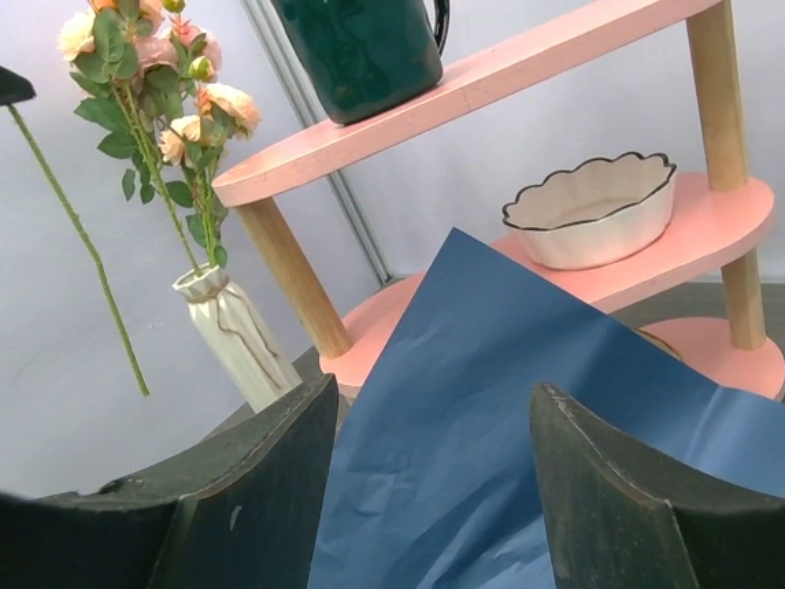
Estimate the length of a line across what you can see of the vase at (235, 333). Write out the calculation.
Actual size ≈ 7.7 cm
Opposite edges: (211, 350), (260, 317)
Apparent size = √((260 − 211)² + (350 − 317)²) = 59 px
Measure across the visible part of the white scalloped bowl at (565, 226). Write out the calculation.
Actual size ≈ 11.9 cm
Opposite edges: (519, 239), (674, 185)
Apparent size = √((674 − 519)² + (239 − 185)²) = 164 px
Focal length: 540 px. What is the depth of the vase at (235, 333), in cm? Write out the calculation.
Distance = focal length × actual size / apparent size = 540 × 7.7 / 59 = 70.5 cm
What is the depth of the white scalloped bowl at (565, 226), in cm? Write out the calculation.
Distance = focal length × actual size / apparent size = 540 × 11.9 / 164 = 39.2 cm
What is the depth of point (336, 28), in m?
0.30
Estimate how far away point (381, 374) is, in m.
0.38
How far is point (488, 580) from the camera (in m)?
0.42
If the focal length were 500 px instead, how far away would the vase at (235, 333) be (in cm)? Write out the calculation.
Distance = focal length × actual size / apparent size = 500 × 7.7 / 59 = 65.3 cm
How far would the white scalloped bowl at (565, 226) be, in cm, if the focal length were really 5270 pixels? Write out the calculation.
Distance = focal length × actual size / apparent size = 5270 × 11.9 / 164 = 382.4 cm
